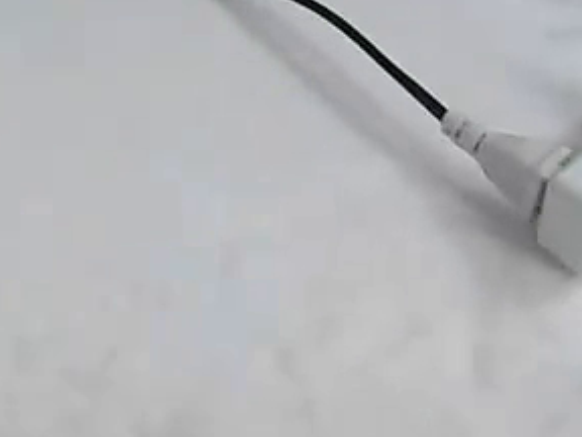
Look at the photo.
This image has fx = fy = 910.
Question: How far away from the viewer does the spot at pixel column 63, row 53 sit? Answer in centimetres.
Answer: 31.3

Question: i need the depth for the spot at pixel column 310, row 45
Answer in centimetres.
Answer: 32.0

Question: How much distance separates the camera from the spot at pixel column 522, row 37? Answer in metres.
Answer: 0.325

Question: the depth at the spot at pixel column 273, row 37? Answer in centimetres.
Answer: 32.3

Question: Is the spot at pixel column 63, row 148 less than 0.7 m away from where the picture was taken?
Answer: yes

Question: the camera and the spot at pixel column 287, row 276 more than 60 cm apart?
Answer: no

